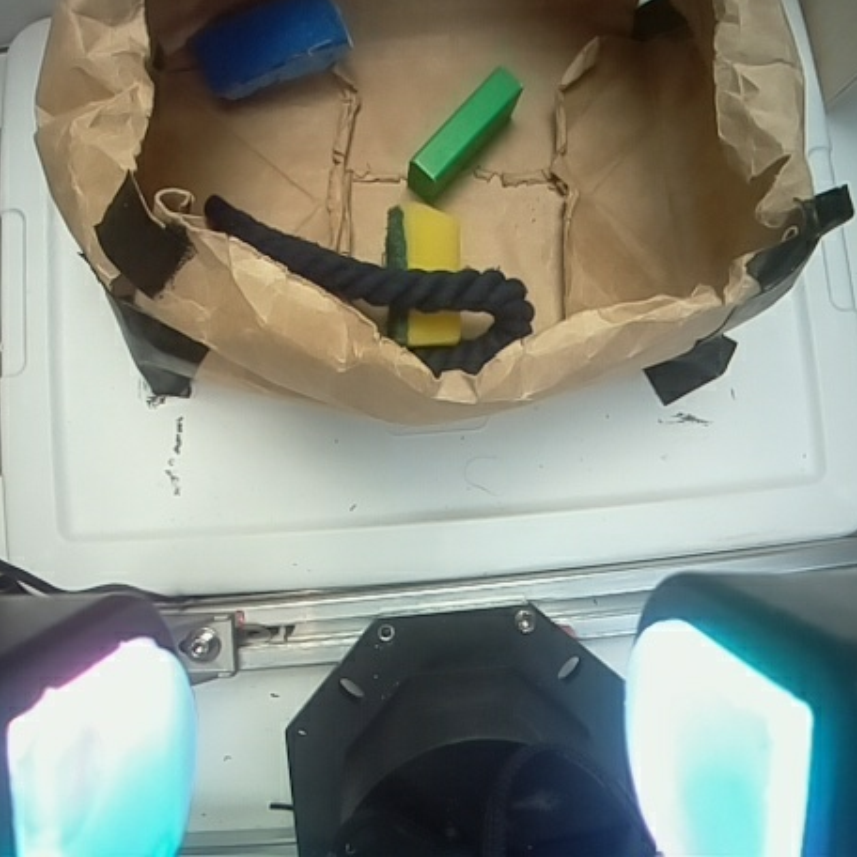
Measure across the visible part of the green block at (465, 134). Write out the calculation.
Actual span ≈ 6.5 cm
Endpoints: (414, 190), (516, 79)
Apparent span = √((516 - 414)² + (190 - 79)²) = 151 px
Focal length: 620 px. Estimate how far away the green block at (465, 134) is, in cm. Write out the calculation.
Depth = focal length × actual span / apparent span = 620 × 6.5 / 151 = 26.7 cm
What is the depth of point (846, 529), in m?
0.279
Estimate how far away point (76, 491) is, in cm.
28.6
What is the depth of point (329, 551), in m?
0.282
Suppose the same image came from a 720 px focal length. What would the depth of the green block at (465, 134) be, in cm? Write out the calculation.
Depth = focal length × actual span / apparent span = 720 × 6.5 / 151 = 31.0 cm
